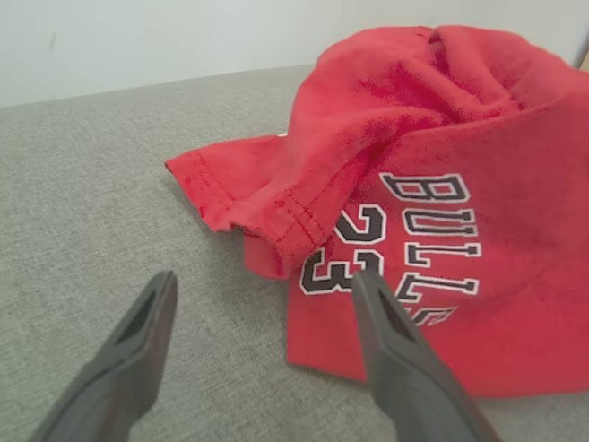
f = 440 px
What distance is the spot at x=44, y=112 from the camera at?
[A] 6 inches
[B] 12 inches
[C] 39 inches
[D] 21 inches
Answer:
B
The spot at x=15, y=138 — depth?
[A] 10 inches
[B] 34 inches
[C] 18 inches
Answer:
A
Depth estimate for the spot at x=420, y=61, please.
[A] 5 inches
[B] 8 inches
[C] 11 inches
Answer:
B
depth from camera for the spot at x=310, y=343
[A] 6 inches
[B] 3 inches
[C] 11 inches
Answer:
A
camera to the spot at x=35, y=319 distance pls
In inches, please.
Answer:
6 inches
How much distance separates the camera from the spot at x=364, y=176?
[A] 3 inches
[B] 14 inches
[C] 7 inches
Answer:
C
